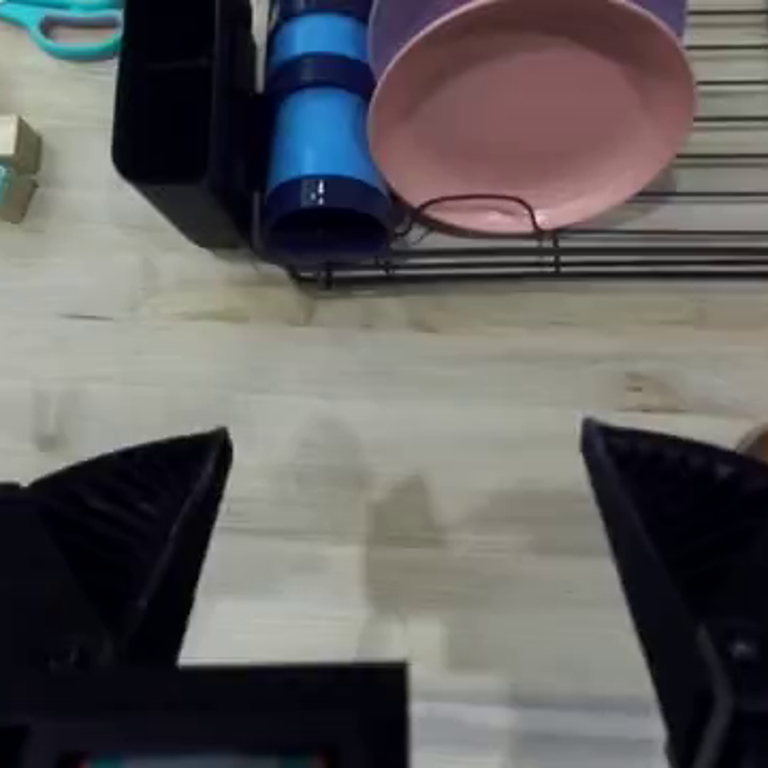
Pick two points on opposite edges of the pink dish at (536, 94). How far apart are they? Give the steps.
True size ≈ 17.4 cm
Opposite edges: (370, 117), (692, 117)
Apparent size = 692 - 370 = 322 px
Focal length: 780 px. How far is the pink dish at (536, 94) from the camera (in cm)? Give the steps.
Depth = focal length × true size / apparent size = 780 × 17.4 / 322 = 42.1 cm
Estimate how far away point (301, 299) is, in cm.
51.7
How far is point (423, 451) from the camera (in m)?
0.492
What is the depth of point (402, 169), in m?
0.460
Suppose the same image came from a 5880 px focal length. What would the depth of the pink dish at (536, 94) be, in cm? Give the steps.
Depth = focal length × true size / apparent size = 5880 × 17.4 / 322 = 317.7 cm
